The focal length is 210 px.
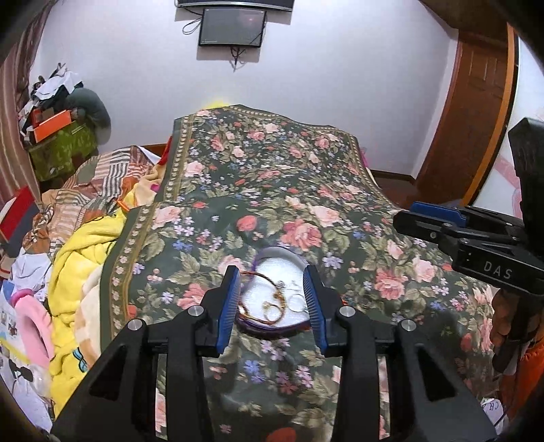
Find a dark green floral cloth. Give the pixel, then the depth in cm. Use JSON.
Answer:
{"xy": [272, 177], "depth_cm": 48.4}

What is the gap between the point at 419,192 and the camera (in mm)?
1911

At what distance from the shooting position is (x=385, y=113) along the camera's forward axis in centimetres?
149.9

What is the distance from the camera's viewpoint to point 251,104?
4.336ft

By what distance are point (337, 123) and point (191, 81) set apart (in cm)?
117.1

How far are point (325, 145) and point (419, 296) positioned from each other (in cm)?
65.3

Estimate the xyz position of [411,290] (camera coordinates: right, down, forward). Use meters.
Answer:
(0.207, 0.107, 0.250)

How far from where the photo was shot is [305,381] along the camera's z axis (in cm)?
15.9

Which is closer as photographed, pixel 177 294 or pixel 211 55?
pixel 177 294

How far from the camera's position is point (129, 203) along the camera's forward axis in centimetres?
45.0

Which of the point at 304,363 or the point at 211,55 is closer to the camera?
the point at 304,363

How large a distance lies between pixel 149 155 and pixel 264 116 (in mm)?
531

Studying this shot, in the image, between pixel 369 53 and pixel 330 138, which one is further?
pixel 369 53

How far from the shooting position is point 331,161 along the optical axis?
0.733 meters

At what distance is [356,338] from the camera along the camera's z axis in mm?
60

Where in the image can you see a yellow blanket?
(84, 258)

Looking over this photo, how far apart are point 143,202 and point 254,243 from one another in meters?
0.332

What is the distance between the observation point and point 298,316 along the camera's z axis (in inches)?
7.92

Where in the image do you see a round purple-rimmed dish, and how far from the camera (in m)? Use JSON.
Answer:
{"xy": [272, 329], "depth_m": 0.180}

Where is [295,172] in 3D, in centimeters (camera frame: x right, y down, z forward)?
(5.6, -11.5, 50.6)
